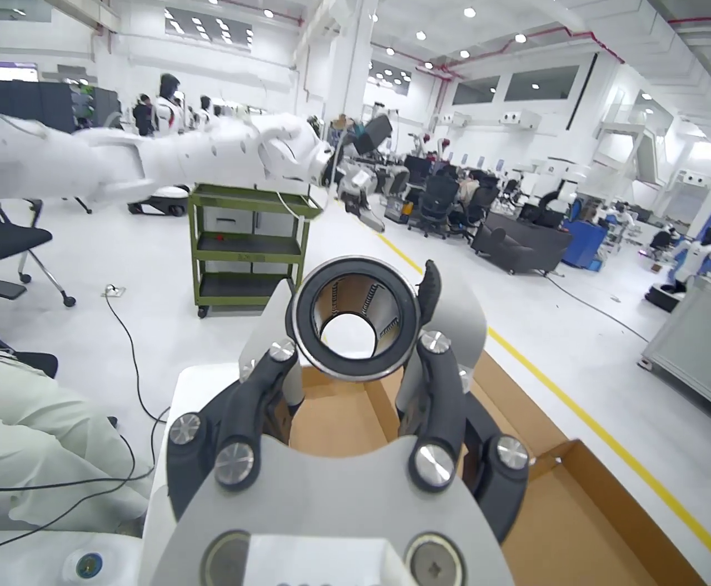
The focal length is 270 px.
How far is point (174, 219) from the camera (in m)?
2.893
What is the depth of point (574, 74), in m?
4.479
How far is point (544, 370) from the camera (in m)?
1.844
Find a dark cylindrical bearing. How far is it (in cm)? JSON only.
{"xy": [366, 287], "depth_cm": 11.3}
